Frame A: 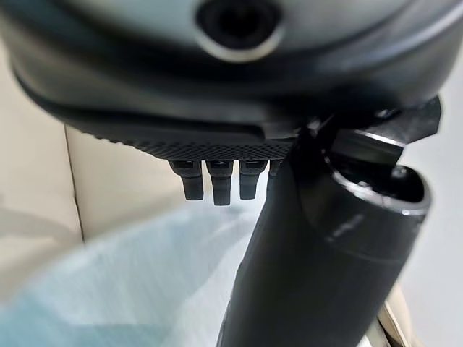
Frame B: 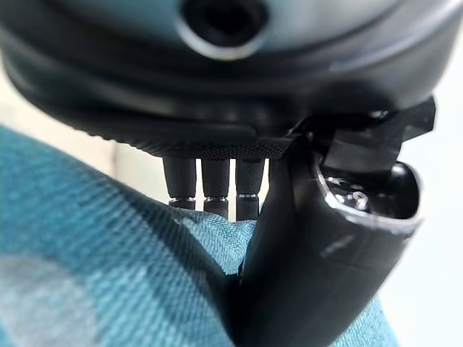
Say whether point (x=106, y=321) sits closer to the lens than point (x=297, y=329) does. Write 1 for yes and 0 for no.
1

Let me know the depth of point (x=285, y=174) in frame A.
67mm

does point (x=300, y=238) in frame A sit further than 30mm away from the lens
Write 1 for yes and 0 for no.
1

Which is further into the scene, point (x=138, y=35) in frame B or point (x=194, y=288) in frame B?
point (x=194, y=288) in frame B

